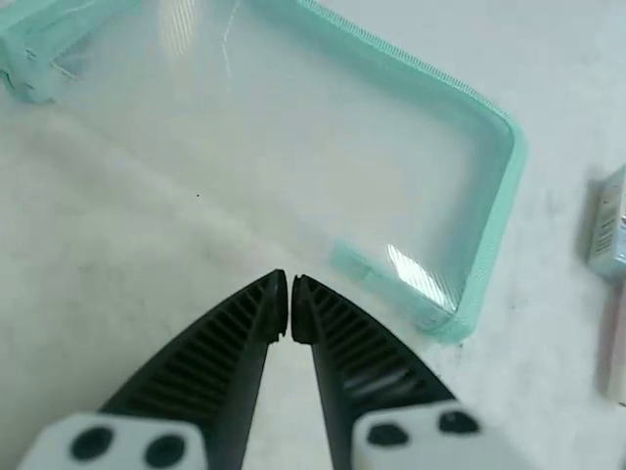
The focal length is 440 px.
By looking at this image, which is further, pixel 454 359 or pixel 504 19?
pixel 504 19

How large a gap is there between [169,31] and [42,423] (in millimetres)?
208

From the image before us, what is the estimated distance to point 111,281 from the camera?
188mm

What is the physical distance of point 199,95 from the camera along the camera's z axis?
24.0 cm

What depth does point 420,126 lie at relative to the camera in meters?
0.265

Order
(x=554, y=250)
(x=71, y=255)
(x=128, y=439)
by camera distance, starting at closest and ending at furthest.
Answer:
1. (x=128, y=439)
2. (x=71, y=255)
3. (x=554, y=250)

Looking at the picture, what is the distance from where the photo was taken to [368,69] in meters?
0.269

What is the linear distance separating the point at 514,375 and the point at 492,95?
0.179 m

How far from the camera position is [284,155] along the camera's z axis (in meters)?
0.235

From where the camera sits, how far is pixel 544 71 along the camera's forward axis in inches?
12.45

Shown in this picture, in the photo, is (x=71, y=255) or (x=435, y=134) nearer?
(x=71, y=255)

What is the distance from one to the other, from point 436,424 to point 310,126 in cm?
19.4

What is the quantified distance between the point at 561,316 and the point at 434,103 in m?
0.143

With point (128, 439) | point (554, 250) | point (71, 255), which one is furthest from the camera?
point (554, 250)

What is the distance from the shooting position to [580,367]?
0.235m

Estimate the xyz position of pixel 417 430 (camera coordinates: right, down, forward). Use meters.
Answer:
(0.017, 0.035, 0.079)

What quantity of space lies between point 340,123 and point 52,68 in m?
0.153

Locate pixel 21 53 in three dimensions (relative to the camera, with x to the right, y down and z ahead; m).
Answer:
(-0.138, -0.083, 0.201)

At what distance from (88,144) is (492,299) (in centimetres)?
22.0

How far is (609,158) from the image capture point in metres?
0.295

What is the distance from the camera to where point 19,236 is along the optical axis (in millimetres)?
188

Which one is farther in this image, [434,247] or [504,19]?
[504,19]

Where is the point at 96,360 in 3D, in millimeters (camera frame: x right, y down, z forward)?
(-89, 49, 174)
